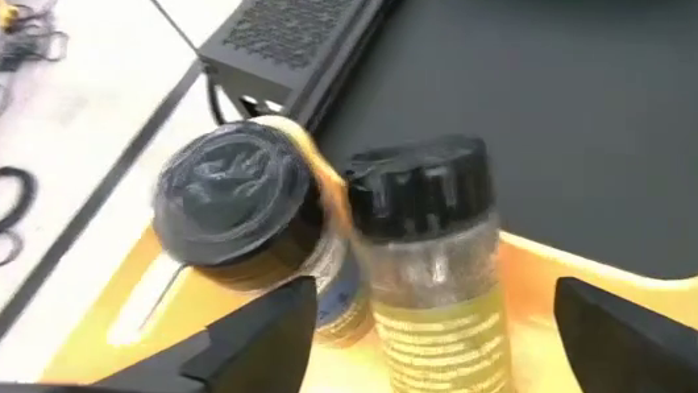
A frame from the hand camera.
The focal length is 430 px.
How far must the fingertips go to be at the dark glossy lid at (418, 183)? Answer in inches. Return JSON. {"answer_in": 1.2}
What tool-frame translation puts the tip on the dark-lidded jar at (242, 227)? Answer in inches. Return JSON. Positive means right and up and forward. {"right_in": -1.9, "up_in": 0.7, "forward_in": 0.2}
